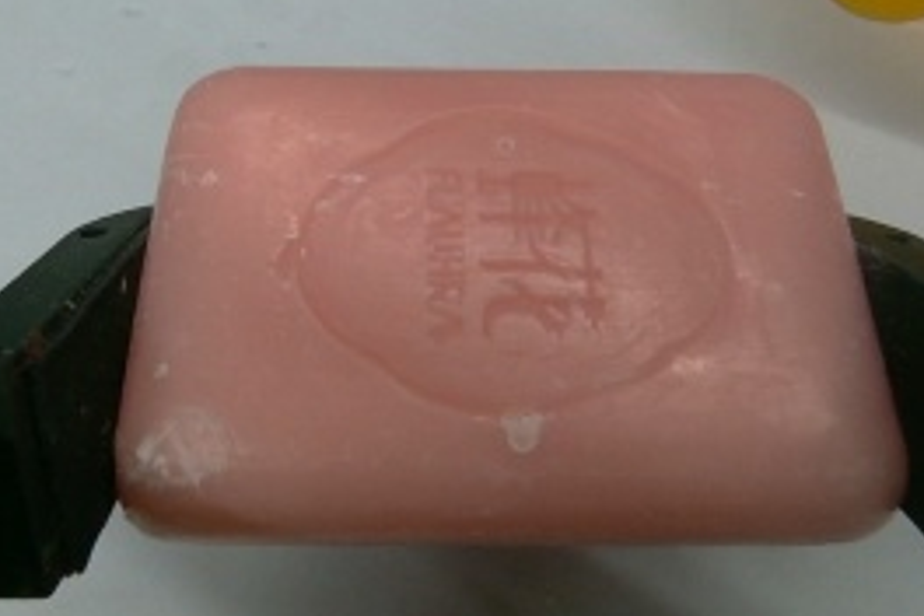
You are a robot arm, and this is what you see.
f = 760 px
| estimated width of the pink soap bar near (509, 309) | 2.0 inches |
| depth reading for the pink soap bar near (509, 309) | 2.9 inches |
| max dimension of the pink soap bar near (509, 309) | 2.9 inches |
